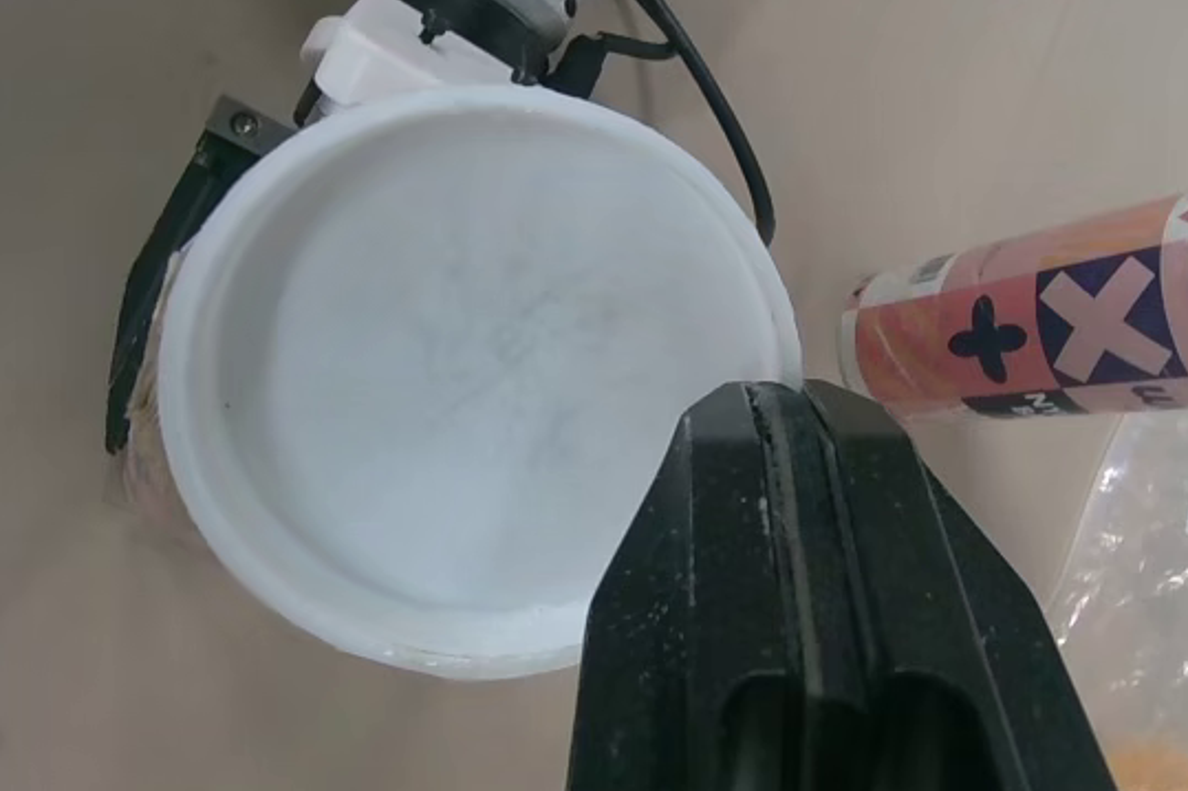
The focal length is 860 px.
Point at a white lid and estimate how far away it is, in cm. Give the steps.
Location: (452, 316)
Opposite edges: (262, 599), (643, 128)
Span in the image = √((643 - 262)² + (599 - 128)²) = 606 px
Physical span ≈ 6.6 cm
Depth = focal length · physical span / span in the image = 860 · 6.6 / 606 = 9.4 cm
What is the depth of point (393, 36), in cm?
19.4
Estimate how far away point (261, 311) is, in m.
0.09
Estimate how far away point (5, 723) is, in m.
0.19
